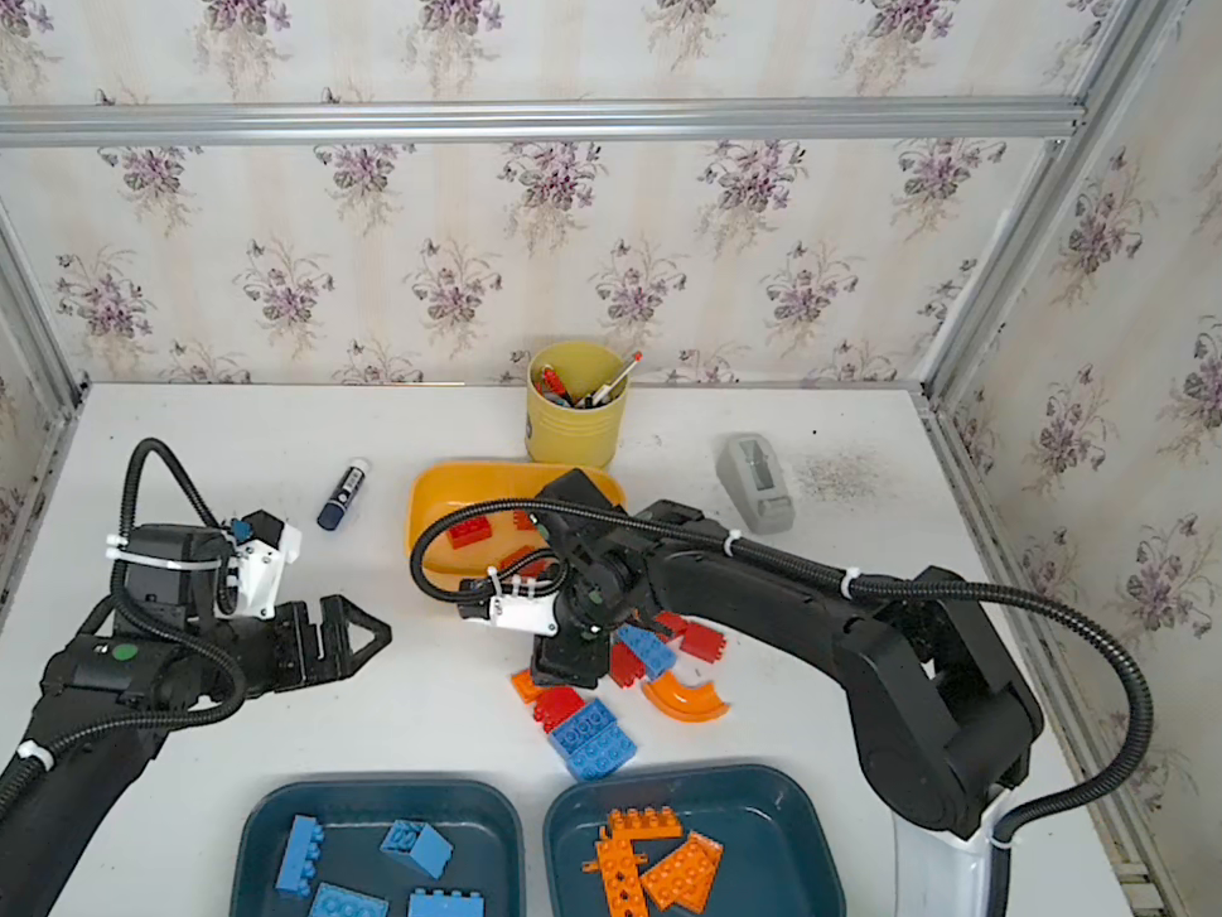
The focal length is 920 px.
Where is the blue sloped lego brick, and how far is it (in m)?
(424, 846), 0.823 m
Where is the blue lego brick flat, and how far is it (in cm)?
(295, 870), 80.2 cm
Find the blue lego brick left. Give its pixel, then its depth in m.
(332, 906), 0.806 m
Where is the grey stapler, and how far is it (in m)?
(747, 462), 1.117 m
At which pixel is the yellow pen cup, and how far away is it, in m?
(578, 391), 1.101 m
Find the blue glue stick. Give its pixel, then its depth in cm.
(343, 491), 109.9 cm
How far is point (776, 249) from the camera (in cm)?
114.5
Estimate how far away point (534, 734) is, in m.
0.92
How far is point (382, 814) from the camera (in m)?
0.85
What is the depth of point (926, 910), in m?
0.61
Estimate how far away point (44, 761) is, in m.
0.51
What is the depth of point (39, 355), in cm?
118.4
